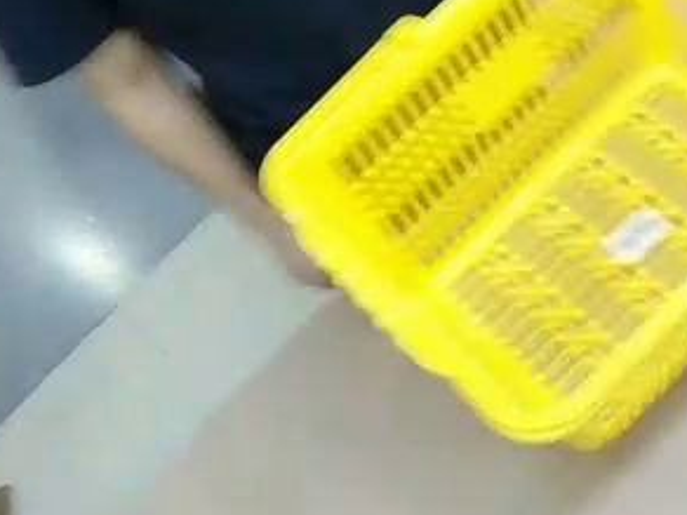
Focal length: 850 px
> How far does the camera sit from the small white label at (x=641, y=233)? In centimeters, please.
60.8 cm
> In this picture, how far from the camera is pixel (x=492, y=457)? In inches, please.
22.8 in
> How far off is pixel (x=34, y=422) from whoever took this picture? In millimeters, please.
1963 mm
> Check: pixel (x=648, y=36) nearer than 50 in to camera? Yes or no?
Yes
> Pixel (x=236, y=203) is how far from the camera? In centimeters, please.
88.0 cm
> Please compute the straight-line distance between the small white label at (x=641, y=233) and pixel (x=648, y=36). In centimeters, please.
16.4 cm
